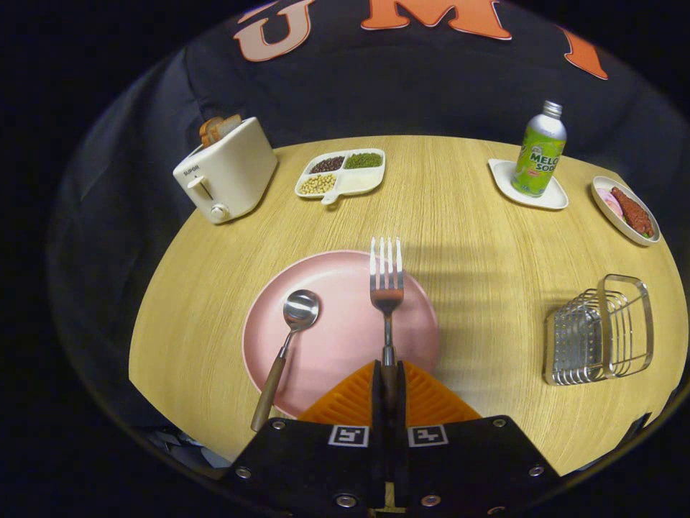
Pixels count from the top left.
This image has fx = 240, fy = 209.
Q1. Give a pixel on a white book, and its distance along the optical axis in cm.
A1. This image doesn't seem to have a white book in it.

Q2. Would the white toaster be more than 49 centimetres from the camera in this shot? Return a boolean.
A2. false

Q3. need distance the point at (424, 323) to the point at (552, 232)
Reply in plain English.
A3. The point at (424, 323) and the point at (552, 232) are 25.5 centimetres apart.

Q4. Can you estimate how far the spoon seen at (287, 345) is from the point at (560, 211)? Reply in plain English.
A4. The spoon seen at (287, 345) lies at a distance from the point at (560, 211) of about 45.8 centimetres.

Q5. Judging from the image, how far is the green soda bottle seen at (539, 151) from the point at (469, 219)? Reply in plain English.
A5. The distance from the green soda bottle seen at (539, 151) to the point at (469, 219) is 16.7 centimetres.

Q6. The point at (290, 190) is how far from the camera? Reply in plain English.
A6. The z-distance from the camera to the point at (290, 190) is 44.8 centimetres.

